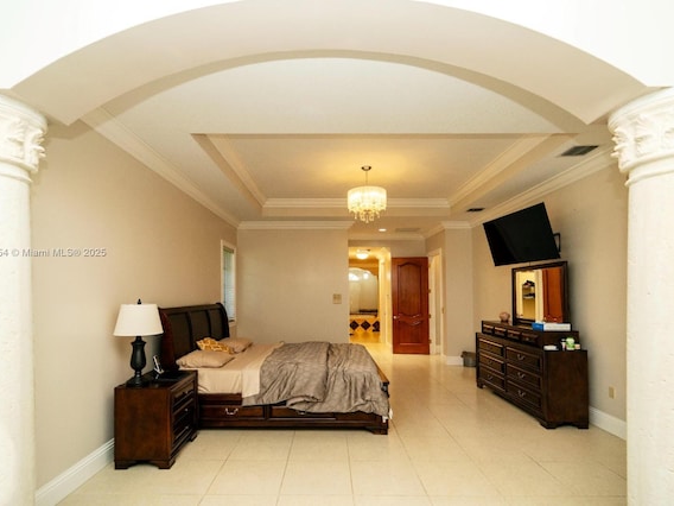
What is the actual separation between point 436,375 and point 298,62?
18.2 ft

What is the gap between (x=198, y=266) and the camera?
17.5 ft

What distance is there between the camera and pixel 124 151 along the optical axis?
136 inches

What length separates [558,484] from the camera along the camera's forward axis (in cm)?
291

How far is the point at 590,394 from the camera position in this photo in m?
4.25

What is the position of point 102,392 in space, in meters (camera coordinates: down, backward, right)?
(1.05, -3.13, -1.77)

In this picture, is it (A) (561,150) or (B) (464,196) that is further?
(B) (464,196)

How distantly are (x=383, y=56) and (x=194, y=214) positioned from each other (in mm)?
3553

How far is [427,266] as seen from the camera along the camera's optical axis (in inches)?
362

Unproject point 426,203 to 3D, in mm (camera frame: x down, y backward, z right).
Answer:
(-802, -6787, 1457)

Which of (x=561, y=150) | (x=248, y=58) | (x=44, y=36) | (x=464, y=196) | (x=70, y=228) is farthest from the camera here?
(x=464, y=196)

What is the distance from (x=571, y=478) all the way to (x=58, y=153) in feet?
13.7

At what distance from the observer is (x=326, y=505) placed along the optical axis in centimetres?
262

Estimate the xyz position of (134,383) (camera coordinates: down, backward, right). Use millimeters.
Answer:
(1006, -3207, -1567)

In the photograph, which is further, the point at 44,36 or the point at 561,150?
the point at 561,150

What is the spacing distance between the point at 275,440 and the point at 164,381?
3.79 feet

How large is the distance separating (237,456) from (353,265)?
37.8 ft

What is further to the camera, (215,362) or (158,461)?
(215,362)

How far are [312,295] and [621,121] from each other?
611cm

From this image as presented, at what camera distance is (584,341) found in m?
4.36

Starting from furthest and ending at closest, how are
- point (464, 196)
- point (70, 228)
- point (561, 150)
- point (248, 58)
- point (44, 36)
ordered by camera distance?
point (464, 196) → point (561, 150) → point (70, 228) → point (248, 58) → point (44, 36)

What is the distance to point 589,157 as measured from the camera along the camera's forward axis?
4088 mm

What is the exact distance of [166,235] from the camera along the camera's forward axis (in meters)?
4.31
